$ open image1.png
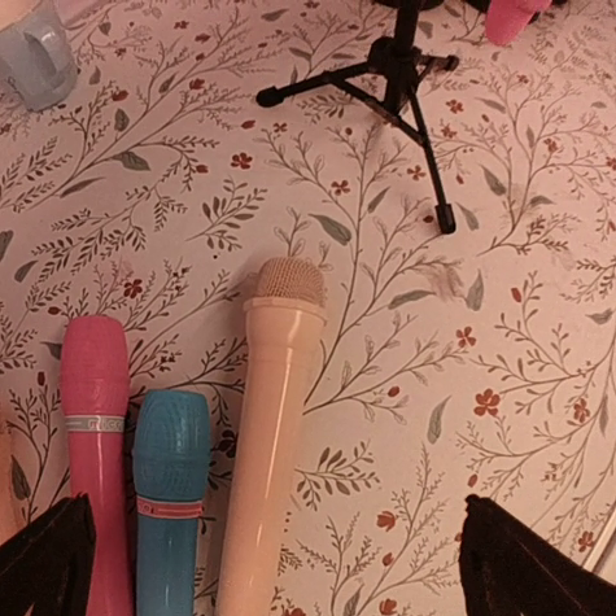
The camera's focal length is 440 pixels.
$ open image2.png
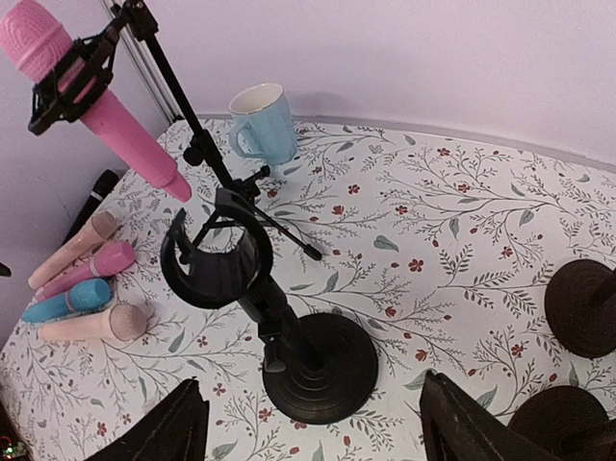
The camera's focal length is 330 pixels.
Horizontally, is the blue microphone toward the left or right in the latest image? left
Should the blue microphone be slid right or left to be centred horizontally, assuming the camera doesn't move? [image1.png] right
